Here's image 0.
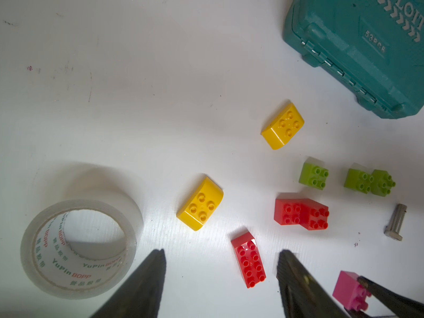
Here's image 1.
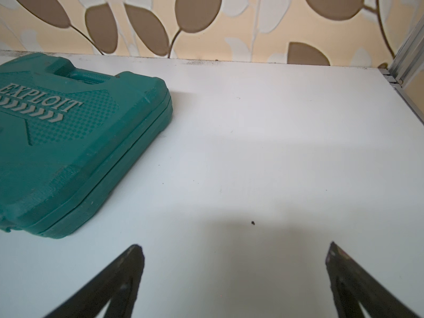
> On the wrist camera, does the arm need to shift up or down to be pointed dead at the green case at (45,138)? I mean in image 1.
up
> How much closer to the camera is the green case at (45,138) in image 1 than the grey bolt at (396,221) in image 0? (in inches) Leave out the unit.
6.6
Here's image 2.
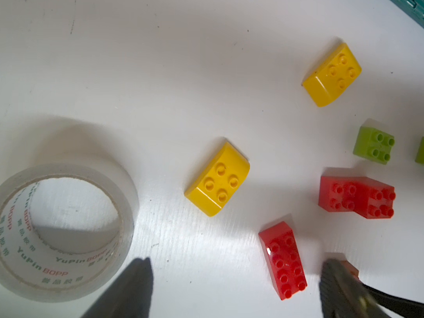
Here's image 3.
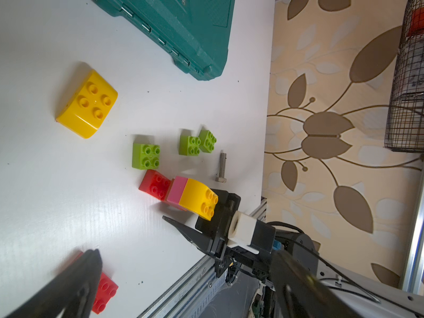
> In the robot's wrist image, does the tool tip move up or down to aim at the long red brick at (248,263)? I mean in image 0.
down
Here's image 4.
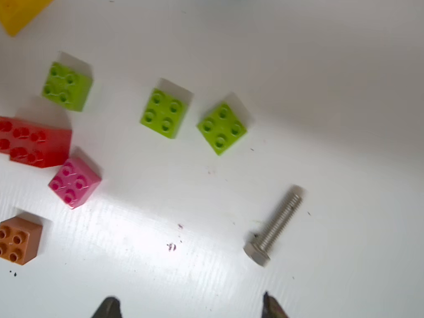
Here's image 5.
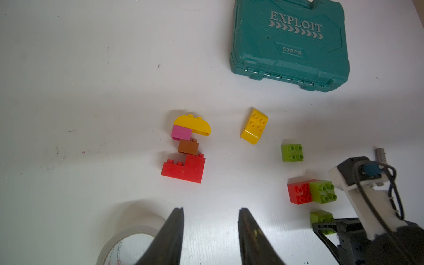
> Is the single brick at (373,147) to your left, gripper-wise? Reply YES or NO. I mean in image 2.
NO
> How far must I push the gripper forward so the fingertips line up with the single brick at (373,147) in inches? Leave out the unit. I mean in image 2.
7.0
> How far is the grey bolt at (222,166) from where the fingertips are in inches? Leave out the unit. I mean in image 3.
12.9
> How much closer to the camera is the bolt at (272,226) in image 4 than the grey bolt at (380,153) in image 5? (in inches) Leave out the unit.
2.8
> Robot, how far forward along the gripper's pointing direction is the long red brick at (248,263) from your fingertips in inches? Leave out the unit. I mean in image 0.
3.8
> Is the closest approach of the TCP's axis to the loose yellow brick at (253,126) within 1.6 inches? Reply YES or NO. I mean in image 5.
NO
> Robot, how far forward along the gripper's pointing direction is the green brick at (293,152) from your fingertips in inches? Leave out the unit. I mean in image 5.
6.8
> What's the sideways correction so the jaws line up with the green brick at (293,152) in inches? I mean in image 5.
6.1 to the right
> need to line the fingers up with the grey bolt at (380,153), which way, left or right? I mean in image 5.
right
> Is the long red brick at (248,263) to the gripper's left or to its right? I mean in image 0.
right
